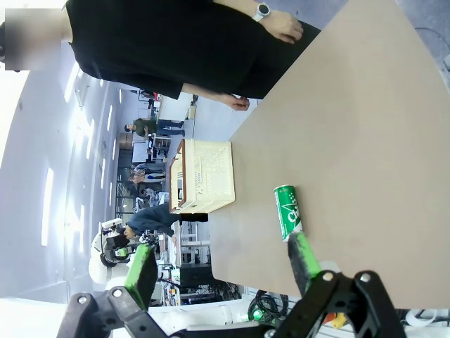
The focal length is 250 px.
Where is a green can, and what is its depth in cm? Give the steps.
Location: (290, 218)
Edge pixels: (278, 214), (298, 211)
Apparent size = √((298 − 278)² + (214 − 211)²) = 20 px
Real size ≈ 4.7 cm
Depth = focal length × real size ÷ apparent size = 250 × 4.7 ÷ 20 = 58.8 cm
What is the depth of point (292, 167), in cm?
63.3
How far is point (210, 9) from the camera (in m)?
0.592
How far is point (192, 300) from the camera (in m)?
3.289
